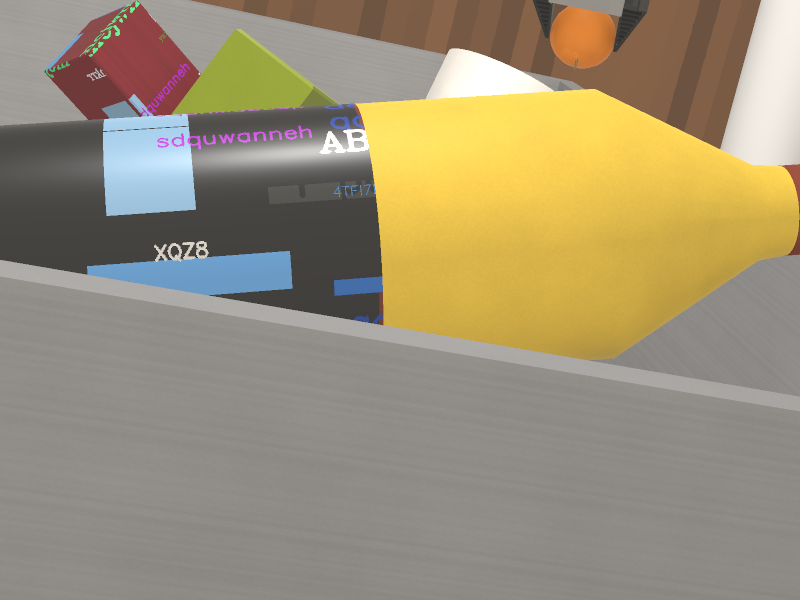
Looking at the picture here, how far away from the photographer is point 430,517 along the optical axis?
347mm

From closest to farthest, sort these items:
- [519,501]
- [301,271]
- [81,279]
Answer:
[81,279] < [519,501] < [301,271]

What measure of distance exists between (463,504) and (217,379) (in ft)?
0.216

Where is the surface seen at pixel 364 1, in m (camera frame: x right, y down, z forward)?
(-0.087, -0.727, 3.604)

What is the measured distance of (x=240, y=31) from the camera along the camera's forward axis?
0.655 meters

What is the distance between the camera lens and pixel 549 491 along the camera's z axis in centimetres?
35.0

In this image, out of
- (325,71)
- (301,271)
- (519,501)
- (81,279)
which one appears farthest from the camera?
(325,71)

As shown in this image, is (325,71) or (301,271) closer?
(301,271)

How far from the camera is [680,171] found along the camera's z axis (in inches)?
17.87

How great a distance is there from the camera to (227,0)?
352.9 centimetres

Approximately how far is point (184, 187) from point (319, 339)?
0.369ft

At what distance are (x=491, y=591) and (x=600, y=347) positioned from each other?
126 mm

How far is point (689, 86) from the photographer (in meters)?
3.870

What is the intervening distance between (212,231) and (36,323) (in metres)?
0.109

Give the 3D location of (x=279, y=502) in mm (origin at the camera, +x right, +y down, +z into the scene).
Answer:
(-28, 47, 340)

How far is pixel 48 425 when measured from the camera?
326 millimetres

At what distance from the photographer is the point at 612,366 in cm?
35.4

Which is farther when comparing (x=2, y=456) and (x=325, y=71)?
(x=325, y=71)

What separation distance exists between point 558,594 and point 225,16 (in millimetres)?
595

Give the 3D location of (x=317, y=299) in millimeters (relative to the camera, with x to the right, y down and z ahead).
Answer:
(-24, 0, 429)

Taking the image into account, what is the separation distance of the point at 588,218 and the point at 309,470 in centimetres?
13.9

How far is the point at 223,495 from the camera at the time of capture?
33.8 centimetres
